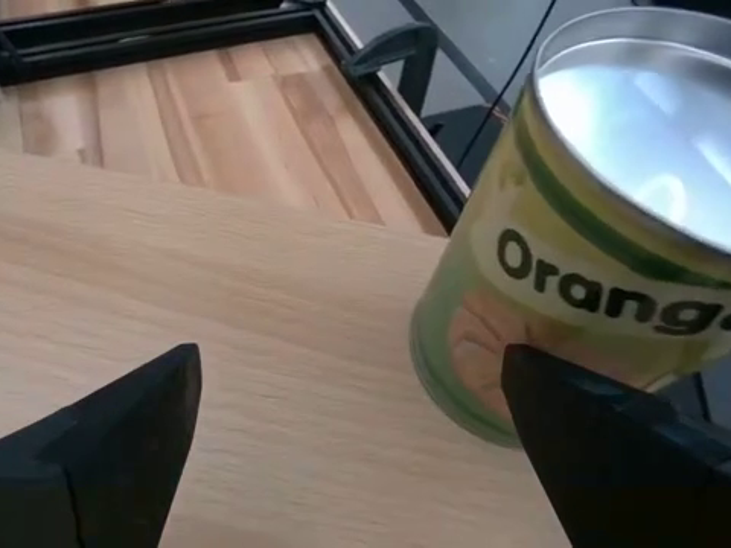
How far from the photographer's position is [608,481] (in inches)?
3.14

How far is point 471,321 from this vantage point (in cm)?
13.3

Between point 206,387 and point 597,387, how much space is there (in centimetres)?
11.9

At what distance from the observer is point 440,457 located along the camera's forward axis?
15.8 cm

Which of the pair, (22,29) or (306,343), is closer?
(306,343)

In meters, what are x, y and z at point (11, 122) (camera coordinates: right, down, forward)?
(-0.307, -0.132, 0.396)

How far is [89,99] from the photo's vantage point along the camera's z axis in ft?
1.39

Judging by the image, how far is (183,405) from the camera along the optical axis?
0.293 feet

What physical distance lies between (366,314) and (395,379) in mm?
27

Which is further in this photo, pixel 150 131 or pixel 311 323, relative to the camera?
pixel 150 131

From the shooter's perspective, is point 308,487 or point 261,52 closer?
point 308,487

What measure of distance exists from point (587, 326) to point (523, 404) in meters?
0.02

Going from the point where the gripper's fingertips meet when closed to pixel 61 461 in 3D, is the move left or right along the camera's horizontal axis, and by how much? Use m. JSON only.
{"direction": "left", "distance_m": 0.034}

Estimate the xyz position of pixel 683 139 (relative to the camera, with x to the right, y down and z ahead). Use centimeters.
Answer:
(6.4, -2.7, 10.8)

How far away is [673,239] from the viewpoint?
0.292ft

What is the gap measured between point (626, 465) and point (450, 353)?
2.81 inches

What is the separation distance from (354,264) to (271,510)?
3.67 inches

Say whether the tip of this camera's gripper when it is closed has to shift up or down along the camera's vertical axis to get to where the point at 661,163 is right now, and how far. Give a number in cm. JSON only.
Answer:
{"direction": "up", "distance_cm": 4.1}

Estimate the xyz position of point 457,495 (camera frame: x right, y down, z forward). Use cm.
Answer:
(2.8, 6.7, 15.3)

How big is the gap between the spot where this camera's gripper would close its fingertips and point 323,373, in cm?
6.2

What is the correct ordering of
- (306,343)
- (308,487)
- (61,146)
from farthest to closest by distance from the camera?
(61,146), (306,343), (308,487)

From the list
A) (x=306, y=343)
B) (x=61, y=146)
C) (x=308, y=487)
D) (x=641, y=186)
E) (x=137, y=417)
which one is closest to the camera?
(x=137, y=417)

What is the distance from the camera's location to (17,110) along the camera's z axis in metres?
0.40

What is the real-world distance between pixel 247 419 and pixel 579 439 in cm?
10.3

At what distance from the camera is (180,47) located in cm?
46.7

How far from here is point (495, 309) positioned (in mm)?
124

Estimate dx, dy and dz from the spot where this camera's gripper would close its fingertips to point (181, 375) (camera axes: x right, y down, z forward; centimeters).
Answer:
(-3.2, -0.1, -2.2)
